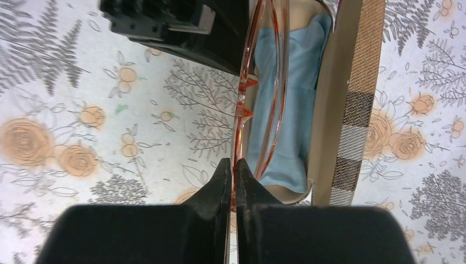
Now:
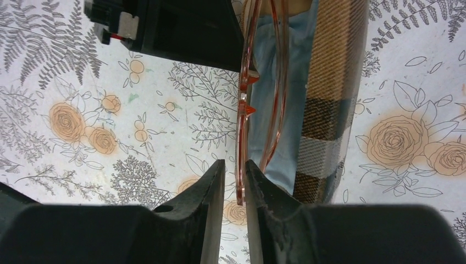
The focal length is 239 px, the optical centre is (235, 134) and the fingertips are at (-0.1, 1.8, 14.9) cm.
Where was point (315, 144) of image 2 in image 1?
[355, 131]
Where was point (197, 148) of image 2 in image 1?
[195, 158]
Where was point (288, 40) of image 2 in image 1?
[288, 53]
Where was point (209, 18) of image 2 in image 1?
[234, 24]
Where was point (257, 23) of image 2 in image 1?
[259, 35]
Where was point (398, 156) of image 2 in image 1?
[371, 147]
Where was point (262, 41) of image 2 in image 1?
[264, 51]
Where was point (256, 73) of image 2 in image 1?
[255, 77]
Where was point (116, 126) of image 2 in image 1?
[97, 142]
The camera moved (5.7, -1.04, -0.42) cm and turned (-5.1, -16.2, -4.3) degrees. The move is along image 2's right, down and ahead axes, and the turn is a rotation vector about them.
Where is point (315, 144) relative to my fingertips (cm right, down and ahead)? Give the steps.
In image 1: (355, 131)
Lens distortion: small
Without the rotation = (355, 131) rotated by (5.1, 16.2, 4.3) degrees = (458, 120)
Disparity in x = 458 - 315 = 143 px
Pixels from centre = 458 - 235 = 223 px
Depth = (focal length * move right - pixels from centre * move ahead) / disparity = (239 * 5.7 - 223 * (-0.42)) / 143 = (1362.3 - (-93.66)) / 143 = 1455.96 / 143 = 10.2 cm
Right of the camera = (x - centre x) * depth / focal length = (315 - 235) * 10.2 / 239 = 3.4 cm
Down from the camera = (y - centre y) * depth / focal length = (144 - 134) * 10.2 / 239 = 0.4 cm
From the fingertips = (right, down, depth) - fingertips = (3.4, 0.4, 10.2) - (-0.1, 1.8, 14.9) = (3.5, -1.4, -4.7) cm
Between the fingers? no
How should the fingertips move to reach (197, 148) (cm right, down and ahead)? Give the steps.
In image 1: (195, 158)
Lens distortion: small
Without the rotation = (195, 158) rotated by (5.1, 16.2, 4.3) degrees = (262, 136)
Disparity in x = 262 - 197 = 65 px
Pixels from centre = 262 - 235 = 27 px
Depth = (focal length * move right - pixels from centre * move ahead) / disparity = (239 * 5.7 - 27 * (-0.42)) / 65 = (1362.3 - (-11.34)) / 65 = 1373.64 / 65 = 21.1 cm
Right of the camera = (x - centre x) * depth / focal length = (197 - 235) * 21.1 / 239 = -3.4 cm
Down from the camera = (y - centre y) * depth / focal length = (148 - 134) * 21.1 / 239 = 1.2 cm
From the fingertips = (right, down, depth) - fingertips = (-3.4, 1.2, 21.1) - (-0.1, 1.8, 14.9) = (-3.3, -0.6, 6.2) cm
Between the fingers? no
